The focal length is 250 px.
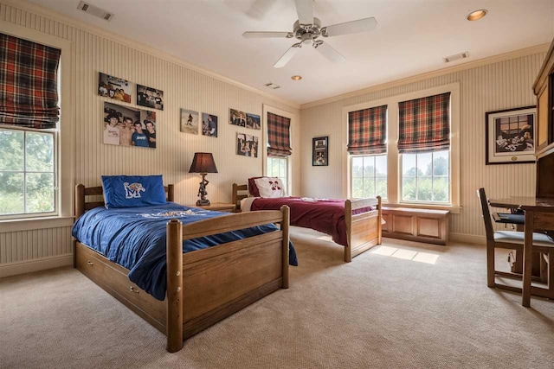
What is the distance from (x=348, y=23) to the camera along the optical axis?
2.35 m

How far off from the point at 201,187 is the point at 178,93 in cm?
149

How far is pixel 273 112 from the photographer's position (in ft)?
18.1

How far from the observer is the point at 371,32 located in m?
3.09

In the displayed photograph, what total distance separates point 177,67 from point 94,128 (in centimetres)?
153

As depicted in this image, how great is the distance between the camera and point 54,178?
9.42 ft

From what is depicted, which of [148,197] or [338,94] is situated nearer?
[148,197]

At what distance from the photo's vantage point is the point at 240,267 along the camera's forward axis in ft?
6.20

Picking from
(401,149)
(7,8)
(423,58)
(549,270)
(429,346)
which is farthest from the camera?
(401,149)

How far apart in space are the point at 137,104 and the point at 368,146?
4.06m

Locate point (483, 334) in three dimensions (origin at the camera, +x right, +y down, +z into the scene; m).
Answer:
(1.33, 0.97, 1.62)

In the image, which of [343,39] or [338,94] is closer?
[343,39]

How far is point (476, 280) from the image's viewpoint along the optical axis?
2484mm

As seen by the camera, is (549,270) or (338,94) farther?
(338,94)

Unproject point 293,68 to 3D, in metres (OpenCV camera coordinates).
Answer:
(0.26, -1.90, 4.12)

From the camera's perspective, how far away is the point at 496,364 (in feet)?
4.47

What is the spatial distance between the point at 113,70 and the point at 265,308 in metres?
3.38

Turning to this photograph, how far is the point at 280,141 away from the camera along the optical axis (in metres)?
5.68

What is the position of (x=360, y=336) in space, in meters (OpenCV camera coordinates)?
(0.53, 0.97, 1.61)

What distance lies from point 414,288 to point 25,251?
3.95m

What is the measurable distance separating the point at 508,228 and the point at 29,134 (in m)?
6.32

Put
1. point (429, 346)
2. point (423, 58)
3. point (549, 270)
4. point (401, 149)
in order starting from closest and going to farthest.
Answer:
point (429, 346)
point (549, 270)
point (423, 58)
point (401, 149)

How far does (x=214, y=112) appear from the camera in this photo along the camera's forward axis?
438 cm
